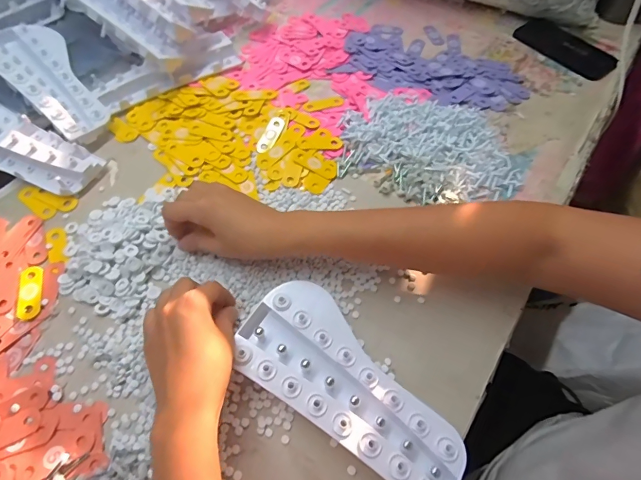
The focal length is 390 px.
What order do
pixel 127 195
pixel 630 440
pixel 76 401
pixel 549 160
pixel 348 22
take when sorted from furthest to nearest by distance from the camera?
1. pixel 348 22
2. pixel 549 160
3. pixel 127 195
4. pixel 76 401
5. pixel 630 440

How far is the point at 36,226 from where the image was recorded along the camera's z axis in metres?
0.454

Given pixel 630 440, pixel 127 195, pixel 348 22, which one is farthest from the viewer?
pixel 348 22

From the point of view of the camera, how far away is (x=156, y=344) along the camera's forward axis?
327 mm

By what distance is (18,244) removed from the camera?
0.439 meters

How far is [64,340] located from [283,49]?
1.783ft

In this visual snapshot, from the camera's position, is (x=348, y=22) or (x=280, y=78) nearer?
(x=280, y=78)

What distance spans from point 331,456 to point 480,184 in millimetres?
376

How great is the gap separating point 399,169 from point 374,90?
0.505 feet

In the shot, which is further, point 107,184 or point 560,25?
point 560,25

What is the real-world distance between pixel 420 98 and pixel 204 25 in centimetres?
36.1

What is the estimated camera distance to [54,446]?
0.349 m

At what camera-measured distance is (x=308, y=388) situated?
1.183 feet

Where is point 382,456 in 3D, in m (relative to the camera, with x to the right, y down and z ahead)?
(0.050, 0.181, 0.338)

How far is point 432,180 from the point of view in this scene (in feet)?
1.719

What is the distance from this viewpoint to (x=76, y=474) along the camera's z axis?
340 millimetres

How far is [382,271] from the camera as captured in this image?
0.458 m

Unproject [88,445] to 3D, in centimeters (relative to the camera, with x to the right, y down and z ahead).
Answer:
(-21.8, 19.1, 35.5)

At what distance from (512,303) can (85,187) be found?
536 millimetres

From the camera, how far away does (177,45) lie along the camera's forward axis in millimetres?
546

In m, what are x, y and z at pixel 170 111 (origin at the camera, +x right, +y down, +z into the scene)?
(-0.224, -0.192, 0.556)

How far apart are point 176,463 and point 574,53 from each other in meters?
0.838

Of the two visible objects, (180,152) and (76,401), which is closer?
(76,401)
